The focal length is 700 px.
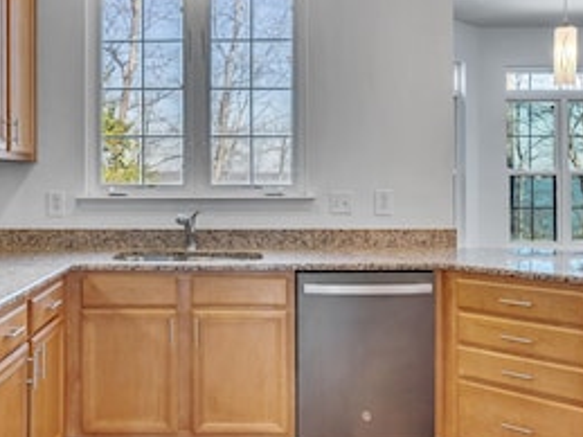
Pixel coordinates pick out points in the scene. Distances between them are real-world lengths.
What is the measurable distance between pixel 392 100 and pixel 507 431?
1595 millimetres

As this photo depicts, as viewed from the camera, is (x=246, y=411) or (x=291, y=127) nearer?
(x=246, y=411)

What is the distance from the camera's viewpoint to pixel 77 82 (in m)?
3.40

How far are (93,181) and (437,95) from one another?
178 cm

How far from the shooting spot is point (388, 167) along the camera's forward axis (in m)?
3.59

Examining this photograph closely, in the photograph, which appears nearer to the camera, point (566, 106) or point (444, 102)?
point (444, 102)

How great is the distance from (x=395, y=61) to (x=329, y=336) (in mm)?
1430

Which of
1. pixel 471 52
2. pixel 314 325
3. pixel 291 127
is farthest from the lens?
pixel 471 52

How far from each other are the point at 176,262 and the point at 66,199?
31.7 inches

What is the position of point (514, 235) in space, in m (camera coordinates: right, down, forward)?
(1.96, 0.13, 6.58)

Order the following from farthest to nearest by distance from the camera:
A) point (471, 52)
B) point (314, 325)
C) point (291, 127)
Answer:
1. point (471, 52)
2. point (291, 127)
3. point (314, 325)

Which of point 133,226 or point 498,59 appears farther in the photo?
point 498,59

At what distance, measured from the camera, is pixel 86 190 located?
11.3 feet

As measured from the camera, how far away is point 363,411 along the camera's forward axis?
10.1ft

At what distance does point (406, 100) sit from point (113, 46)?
1502 mm

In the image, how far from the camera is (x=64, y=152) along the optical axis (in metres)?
3.41

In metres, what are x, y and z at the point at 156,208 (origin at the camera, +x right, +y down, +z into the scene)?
(-0.69, -0.06, 3.48)

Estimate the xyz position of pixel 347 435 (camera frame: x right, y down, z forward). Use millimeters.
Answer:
(223, 914, 3091)

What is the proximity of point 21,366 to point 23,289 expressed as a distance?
0.85 feet

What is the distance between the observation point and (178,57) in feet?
11.4

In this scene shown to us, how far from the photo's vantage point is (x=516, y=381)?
293cm

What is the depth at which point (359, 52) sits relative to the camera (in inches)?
139

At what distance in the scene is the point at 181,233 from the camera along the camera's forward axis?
3.46 meters
